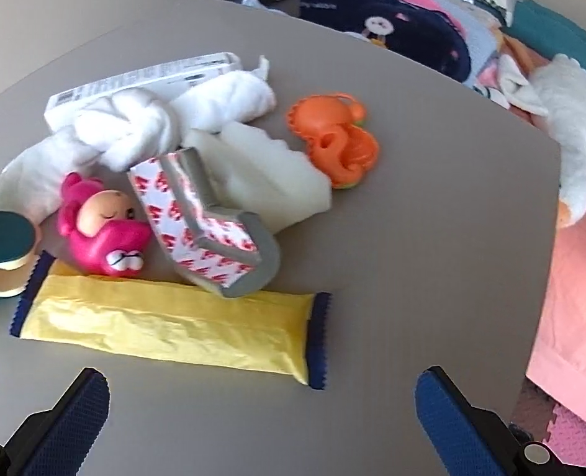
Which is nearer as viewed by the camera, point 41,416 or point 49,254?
point 41,416

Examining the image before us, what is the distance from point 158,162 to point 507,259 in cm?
21.0

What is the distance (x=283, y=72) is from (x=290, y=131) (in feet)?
0.29

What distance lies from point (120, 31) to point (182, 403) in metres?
0.41

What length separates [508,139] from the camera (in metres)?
0.30

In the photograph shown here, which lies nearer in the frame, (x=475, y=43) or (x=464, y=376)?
(x=464, y=376)

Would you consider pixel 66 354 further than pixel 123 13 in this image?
No

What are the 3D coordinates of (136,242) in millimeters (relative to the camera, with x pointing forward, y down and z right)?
(167, 1, -72)

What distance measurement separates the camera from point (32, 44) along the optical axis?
0.958 feet

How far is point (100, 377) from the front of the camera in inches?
3.76

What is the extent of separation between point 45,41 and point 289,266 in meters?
0.36

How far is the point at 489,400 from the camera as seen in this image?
0.532 ft

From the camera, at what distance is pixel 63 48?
329 millimetres

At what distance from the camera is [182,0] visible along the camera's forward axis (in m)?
0.43

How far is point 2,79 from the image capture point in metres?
0.28

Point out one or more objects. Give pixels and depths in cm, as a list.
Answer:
- yellow wrapper [171,325]: 14.7 cm
- pink doll [104,231]: 15.5 cm

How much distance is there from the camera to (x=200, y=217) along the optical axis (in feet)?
0.54

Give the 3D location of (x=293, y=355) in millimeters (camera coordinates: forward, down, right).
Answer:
(151, 48, 1)
